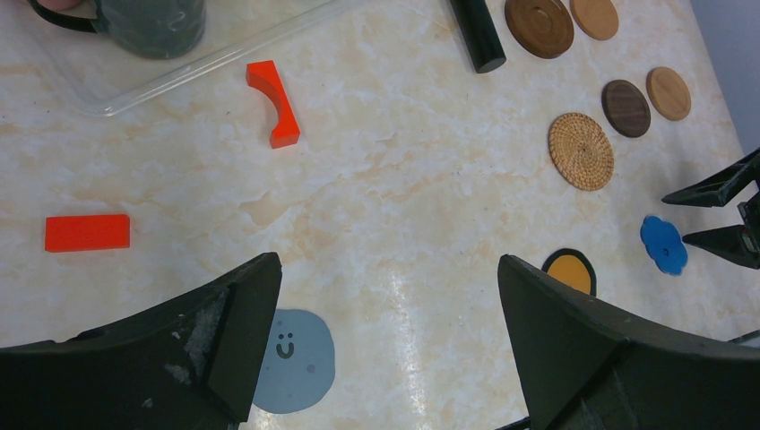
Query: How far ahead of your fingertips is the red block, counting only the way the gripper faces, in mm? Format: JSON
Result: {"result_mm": 93}
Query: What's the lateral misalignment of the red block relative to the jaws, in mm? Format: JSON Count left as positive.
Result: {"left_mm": 225}
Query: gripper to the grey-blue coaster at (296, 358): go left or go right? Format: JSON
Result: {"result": "left"}
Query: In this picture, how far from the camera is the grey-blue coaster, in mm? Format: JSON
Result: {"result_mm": 329}
